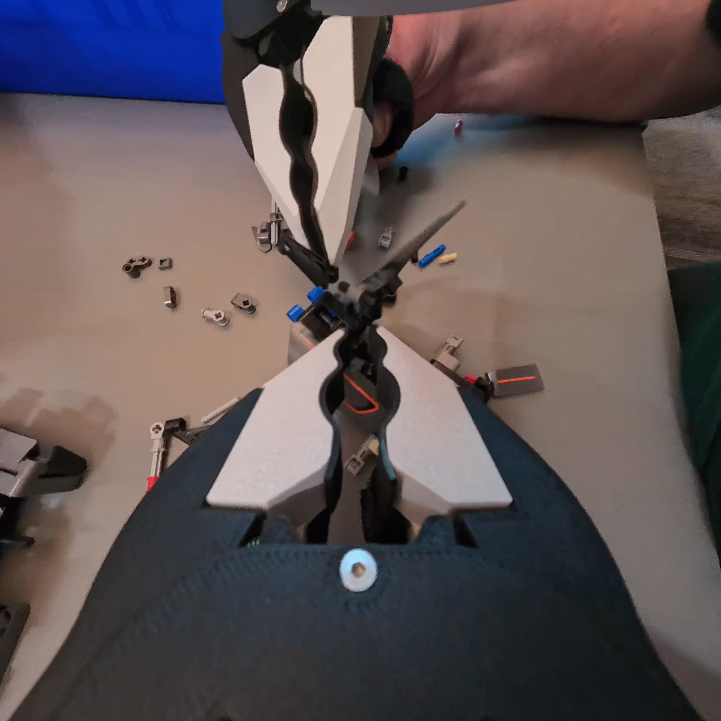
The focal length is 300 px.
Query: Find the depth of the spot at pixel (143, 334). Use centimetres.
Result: 19.7 centimetres.
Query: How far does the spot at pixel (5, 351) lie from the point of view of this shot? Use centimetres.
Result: 19.1 centimetres.
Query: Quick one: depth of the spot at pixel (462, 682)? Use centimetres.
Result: 3.9 centimetres.
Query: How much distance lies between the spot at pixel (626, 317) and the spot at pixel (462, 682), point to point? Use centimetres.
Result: 24.6 centimetres.
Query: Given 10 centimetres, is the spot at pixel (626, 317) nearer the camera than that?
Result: No.
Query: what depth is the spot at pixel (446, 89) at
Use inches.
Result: 8.5 inches.
